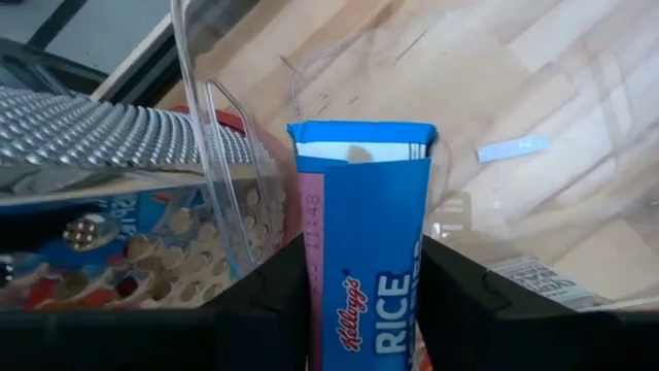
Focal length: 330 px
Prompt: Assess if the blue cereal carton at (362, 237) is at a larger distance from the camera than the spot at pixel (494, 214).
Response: no

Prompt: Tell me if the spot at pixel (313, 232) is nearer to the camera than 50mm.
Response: no

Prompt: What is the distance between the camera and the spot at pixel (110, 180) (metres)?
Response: 0.086m

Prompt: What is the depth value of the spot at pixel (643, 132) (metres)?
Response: 0.191m

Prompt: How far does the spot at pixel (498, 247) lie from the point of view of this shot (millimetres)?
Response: 206mm

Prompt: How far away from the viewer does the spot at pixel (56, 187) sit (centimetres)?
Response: 7.3cm

